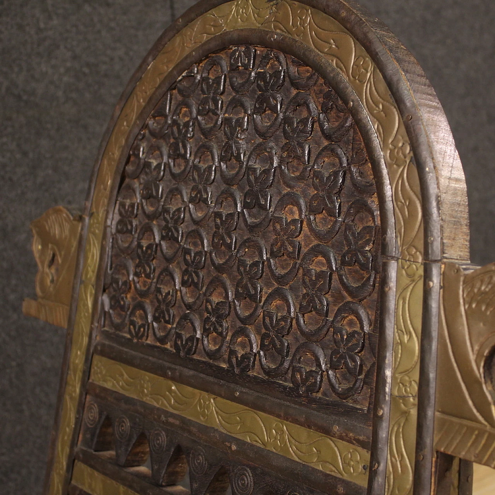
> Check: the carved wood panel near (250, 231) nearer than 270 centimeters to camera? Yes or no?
Yes.
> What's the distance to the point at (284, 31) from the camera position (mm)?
I'd estimate 1177 millimeters.
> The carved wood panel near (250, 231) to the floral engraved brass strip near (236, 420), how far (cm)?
I get 22.0 centimeters.
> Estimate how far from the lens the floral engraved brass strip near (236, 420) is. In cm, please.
120.8 centimeters.
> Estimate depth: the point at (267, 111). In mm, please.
The point at (267, 111) sits about 1212 millimeters away.
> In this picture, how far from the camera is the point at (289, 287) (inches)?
About 45.9 inches.
